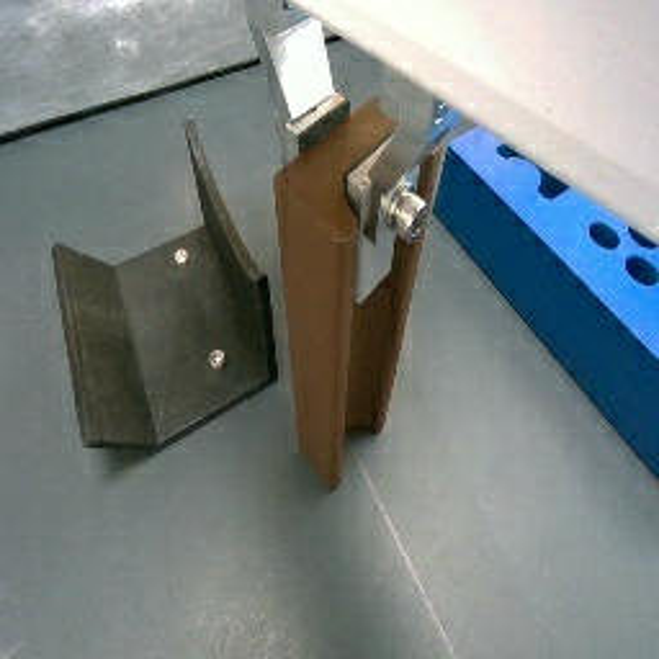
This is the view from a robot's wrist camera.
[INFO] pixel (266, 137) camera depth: 14.8 inches.
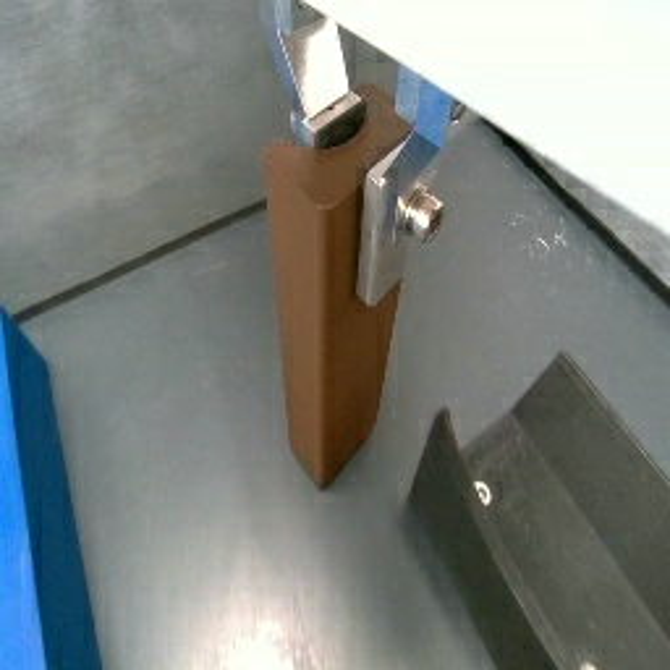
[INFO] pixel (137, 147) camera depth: 11.9 inches.
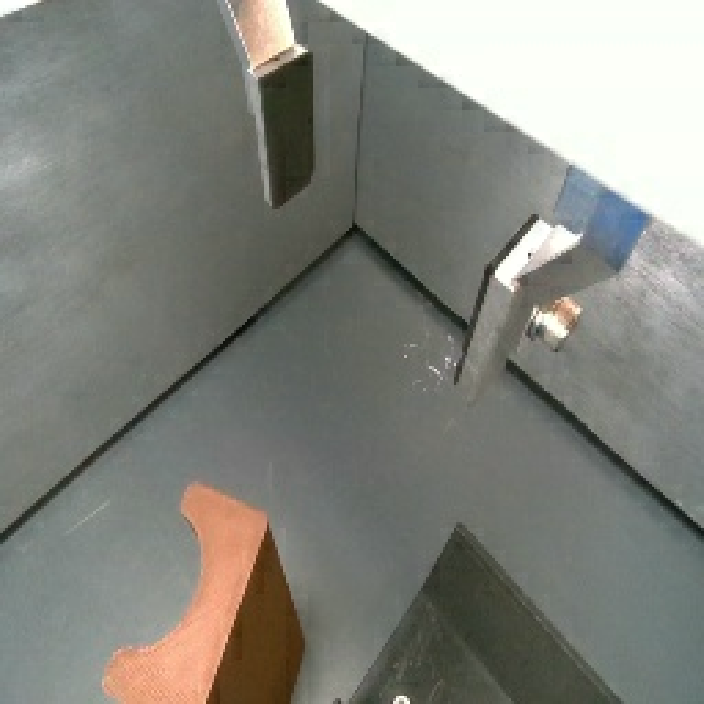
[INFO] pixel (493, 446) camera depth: 12.2 inches.
